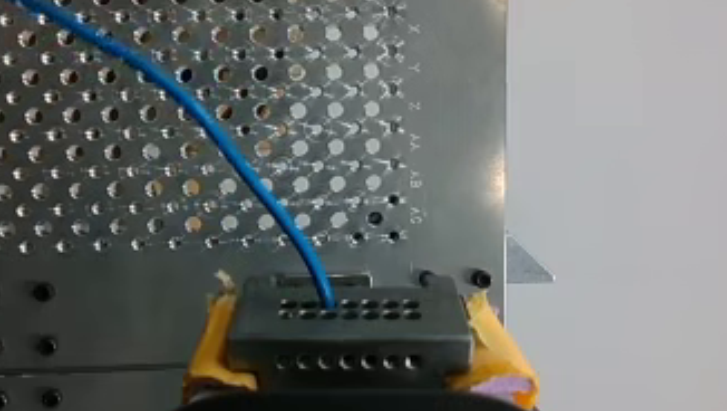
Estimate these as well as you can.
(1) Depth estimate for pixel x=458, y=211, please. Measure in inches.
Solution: Maybe 15 in.
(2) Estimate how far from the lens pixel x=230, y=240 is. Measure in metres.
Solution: Looks like 0.36 m.
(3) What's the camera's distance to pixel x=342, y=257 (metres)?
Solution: It's roughly 0.37 m from the lens.
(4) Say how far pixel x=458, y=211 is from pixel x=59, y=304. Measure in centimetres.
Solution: Around 23 cm, point to point.
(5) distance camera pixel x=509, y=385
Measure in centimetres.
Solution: It's 11 cm away.
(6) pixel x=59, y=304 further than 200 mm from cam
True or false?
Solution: True.
